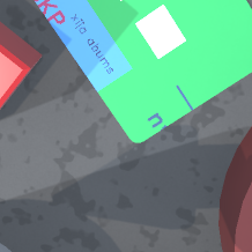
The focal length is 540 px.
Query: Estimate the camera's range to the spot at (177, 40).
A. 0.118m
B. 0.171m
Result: B. 0.171m
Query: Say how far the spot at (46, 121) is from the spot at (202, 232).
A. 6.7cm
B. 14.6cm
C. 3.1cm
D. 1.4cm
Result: A. 6.7cm
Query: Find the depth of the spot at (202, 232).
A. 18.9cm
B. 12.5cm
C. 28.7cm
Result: A. 18.9cm
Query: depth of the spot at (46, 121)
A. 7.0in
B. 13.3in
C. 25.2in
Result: A. 7.0in
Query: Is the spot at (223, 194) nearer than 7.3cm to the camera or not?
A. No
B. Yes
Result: A. No
